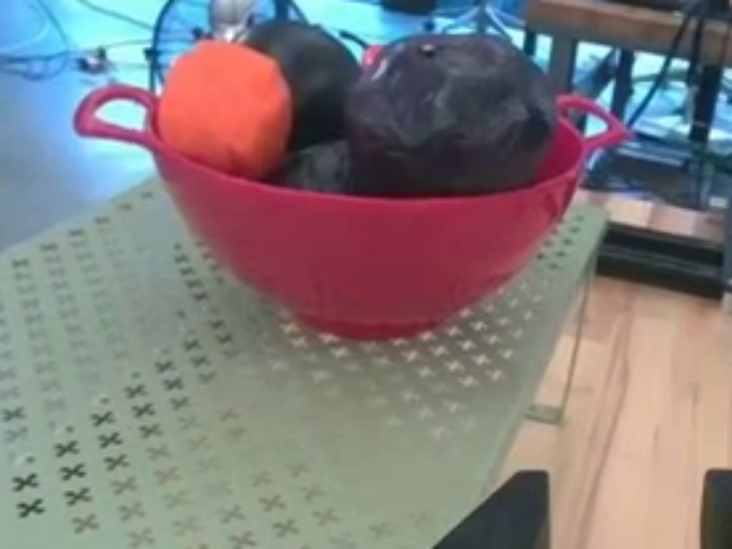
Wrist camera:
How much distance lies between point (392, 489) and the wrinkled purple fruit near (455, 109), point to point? My estimate is 111 mm.
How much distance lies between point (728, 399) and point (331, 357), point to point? My estimate is 324 mm.
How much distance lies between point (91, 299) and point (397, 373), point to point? My estimate is 120 mm.
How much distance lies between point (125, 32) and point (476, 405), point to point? My estimate is 4375 mm.
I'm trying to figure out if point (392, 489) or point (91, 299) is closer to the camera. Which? Looks like point (392, 489).
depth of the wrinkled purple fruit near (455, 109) The depth is 253 mm.
